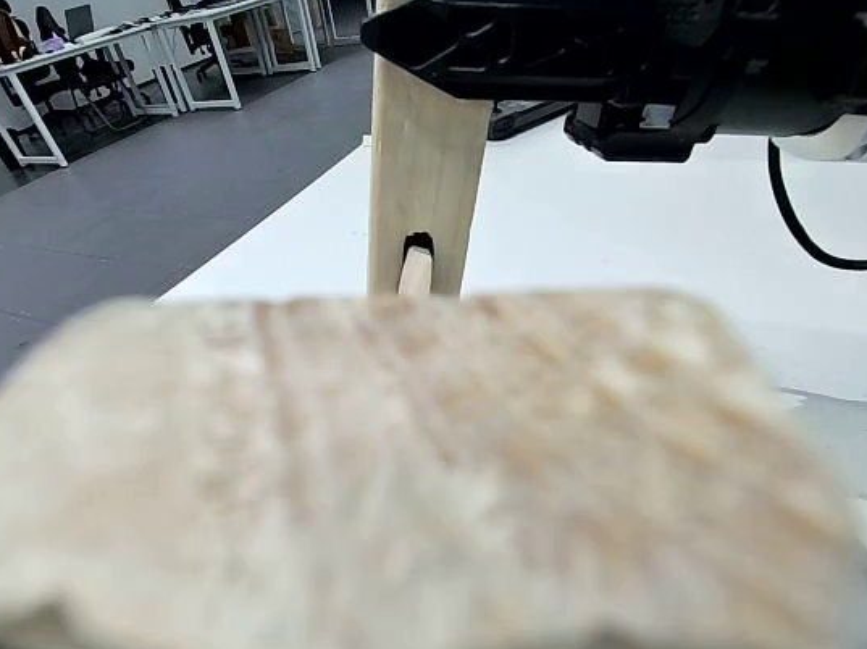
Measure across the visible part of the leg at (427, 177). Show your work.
Actual size ≈ 3.4 cm
Edge pixels: (372, 175), (479, 180)
Size in pixels = sqrt((479 - 372)^2 + (180 - 175)^2) = 107 px
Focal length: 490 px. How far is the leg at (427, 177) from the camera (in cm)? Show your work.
Depth = focal length * actual size / size in pixels = 490 * 3.4 / 107 = 15.6 cm
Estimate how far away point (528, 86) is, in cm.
13.3
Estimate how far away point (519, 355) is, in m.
0.073
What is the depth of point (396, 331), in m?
0.075
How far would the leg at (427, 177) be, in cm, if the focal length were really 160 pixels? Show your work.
Depth = focal length * actual size / size in pixels = 160 * 3.4 / 107 = 5.1 cm
